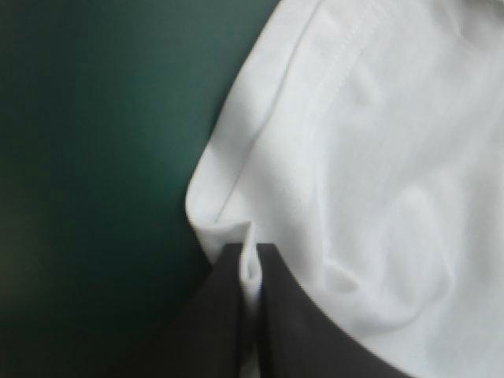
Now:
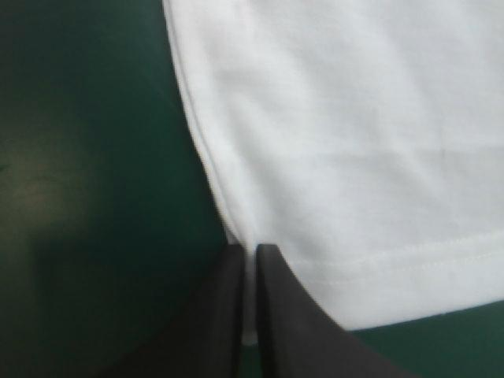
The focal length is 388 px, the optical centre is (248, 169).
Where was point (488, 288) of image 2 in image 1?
out of view
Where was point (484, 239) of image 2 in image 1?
out of view
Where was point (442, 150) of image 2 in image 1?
out of view
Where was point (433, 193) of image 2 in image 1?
out of view
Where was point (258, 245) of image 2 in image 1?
moved
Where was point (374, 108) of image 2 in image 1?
out of view
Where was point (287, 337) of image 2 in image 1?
on the gripper
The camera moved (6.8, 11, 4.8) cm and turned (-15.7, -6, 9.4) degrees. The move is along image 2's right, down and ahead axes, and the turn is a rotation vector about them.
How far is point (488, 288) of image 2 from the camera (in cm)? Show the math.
Same point in image 1: out of view, so can't triangulate
Depth by eye ≈ 13.1 cm
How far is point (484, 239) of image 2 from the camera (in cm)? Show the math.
Same point in image 1: out of view, so can't triangulate
Depth by eye ≈ 13.3 cm
